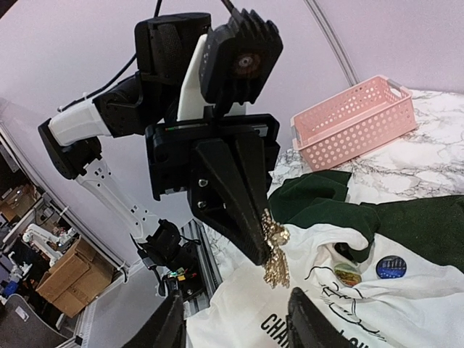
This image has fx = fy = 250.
Operator: from the fingertips, is the gold brooch under 0.057 m away
Robot: yes
